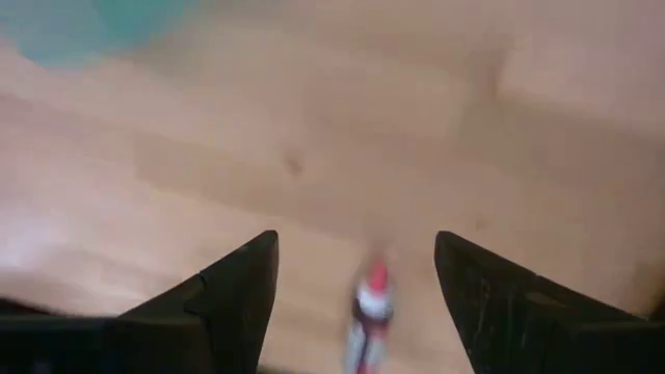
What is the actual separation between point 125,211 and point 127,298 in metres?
0.10

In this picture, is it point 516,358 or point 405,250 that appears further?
point 405,250

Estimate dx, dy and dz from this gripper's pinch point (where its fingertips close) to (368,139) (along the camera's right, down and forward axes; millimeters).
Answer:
(15, -54, 134)

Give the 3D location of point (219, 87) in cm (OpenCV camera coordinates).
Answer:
(-8.1, -7.2, 24.0)

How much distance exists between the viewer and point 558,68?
8.33 inches

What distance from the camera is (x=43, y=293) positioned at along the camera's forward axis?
34.5cm

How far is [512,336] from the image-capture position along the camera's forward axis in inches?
2.52

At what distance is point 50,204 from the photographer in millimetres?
298

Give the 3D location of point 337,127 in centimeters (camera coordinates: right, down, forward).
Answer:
(0.3, -4.4, 24.2)

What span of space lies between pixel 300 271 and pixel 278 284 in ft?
0.71

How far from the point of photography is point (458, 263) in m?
0.09

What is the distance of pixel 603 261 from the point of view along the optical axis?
26.1 centimetres

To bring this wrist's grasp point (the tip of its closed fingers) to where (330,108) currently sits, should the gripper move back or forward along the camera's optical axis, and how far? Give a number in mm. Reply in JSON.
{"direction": "forward", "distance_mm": 128}

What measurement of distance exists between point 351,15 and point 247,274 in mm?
193

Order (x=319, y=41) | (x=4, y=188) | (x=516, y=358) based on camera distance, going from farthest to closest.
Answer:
1. (x=4, y=188)
2. (x=319, y=41)
3. (x=516, y=358)

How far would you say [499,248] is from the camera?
0.874 feet

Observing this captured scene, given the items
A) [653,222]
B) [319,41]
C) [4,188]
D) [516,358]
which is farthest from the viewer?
[4,188]

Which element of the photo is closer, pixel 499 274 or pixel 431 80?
pixel 499 274

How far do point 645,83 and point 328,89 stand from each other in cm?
20.2

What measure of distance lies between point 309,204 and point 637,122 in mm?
233

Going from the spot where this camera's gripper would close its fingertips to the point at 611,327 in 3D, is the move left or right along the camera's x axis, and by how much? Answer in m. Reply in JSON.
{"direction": "right", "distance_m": 0.026}

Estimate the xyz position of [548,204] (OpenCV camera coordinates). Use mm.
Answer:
(160, 12, 248)

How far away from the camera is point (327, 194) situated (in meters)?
0.26

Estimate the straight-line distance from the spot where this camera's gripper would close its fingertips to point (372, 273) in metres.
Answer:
0.19

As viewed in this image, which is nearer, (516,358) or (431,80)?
(516,358)

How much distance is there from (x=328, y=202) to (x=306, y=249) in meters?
0.05

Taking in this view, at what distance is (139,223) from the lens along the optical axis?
29.6cm
